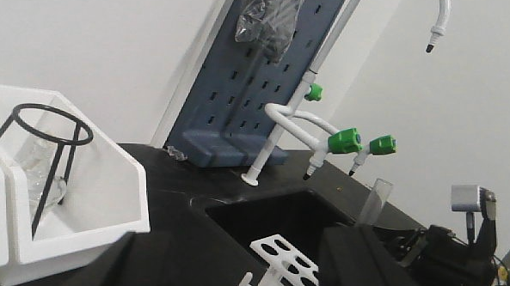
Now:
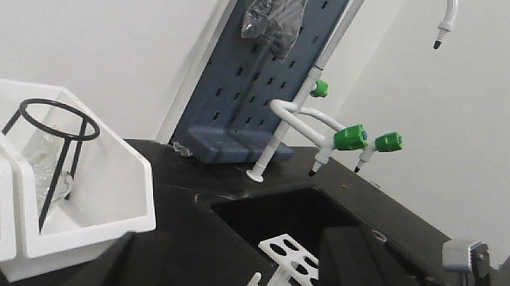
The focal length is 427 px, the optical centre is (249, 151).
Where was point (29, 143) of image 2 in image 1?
[22, 148]
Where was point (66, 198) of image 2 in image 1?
[60, 203]
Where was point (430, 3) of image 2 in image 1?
[423, 7]
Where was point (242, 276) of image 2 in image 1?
[234, 276]
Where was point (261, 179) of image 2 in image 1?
[256, 183]
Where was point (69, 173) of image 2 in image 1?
[62, 178]
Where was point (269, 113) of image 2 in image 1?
[264, 117]
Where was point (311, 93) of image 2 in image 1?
[306, 96]
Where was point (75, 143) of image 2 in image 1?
[68, 147]
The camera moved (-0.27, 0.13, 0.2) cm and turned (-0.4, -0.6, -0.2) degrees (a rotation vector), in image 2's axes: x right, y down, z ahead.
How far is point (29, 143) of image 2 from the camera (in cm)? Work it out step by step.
Match in image 1: (22, 148)
Lens distortion: small
Without the rotation = (22, 148) rotated by (0.4, 0.6, 0.2) degrees = (28, 144)
Disparity in x = 28 - 29 = -1 px, too small to triangulate
Depth ≈ 48.3 cm
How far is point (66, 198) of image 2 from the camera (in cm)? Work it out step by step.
Match in image 1: (60, 203)
Lens distortion: small
Without the rotation = (60, 203) rotated by (0.4, 0.6, 0.2) degrees = (65, 199)
Disparity in x = 65 - 66 = -1 px, too small to triangulate
Depth ≈ 54.8 cm
